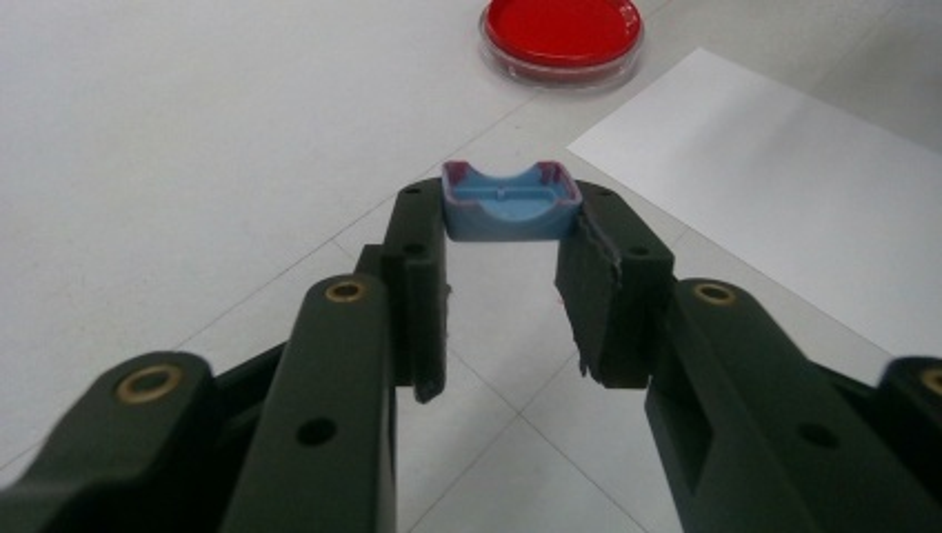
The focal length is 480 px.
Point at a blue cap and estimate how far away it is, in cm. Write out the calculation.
Pixel: (512, 203)
Opposite edges: (512, 176), (512, 240)
Span in the image = 240 - 176 = 64 px
Actual span ≈ 1.1 cm
Distance = focal length * actual span / span in the image = 480 * 1.1 / 64 = 8.2 cm
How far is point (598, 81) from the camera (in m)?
0.226
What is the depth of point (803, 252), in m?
0.172
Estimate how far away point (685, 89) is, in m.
0.225
